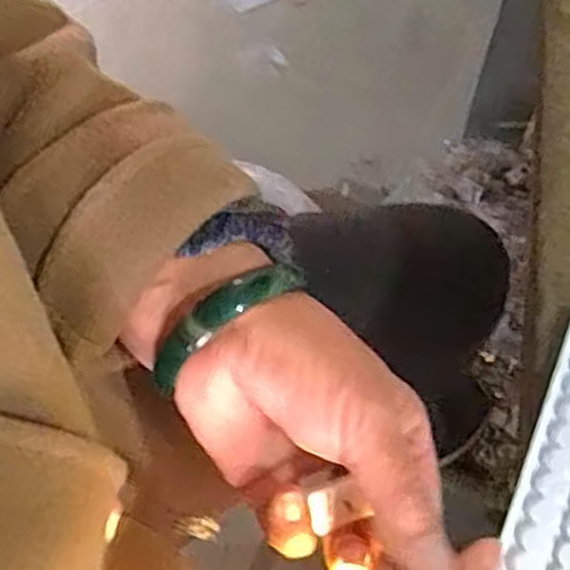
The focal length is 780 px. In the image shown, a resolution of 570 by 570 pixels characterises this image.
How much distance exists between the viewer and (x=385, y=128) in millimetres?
1302

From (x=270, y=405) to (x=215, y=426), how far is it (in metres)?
0.029

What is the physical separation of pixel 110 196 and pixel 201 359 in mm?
65

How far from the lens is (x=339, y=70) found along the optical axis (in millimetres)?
1364

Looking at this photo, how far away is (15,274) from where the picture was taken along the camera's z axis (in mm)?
238

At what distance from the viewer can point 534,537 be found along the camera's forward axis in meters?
0.317

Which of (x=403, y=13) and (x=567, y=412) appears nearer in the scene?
(x=567, y=412)

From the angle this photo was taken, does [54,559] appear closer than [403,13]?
Yes

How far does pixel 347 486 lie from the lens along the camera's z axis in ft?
0.927

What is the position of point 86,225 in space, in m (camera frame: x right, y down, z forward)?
(-0.069, -0.021, 0.274)

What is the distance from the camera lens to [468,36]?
4.286ft

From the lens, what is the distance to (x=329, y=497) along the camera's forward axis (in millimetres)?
286

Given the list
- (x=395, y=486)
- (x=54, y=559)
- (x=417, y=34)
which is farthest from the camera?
(x=417, y=34)

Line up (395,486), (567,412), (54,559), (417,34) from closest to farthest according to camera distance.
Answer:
(54,559)
(395,486)
(567,412)
(417,34)

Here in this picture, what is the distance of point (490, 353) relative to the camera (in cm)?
81.8

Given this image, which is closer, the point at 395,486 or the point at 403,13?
the point at 395,486

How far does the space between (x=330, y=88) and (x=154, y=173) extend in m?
1.138

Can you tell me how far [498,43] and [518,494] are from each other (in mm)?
588

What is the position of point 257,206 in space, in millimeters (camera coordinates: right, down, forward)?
(-10, -30, 295)

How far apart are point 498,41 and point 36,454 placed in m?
0.701

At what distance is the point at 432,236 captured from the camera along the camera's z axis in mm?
504

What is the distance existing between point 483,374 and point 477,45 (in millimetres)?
688

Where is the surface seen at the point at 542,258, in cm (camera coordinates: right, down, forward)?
(12.5, -1.3, 37.0)
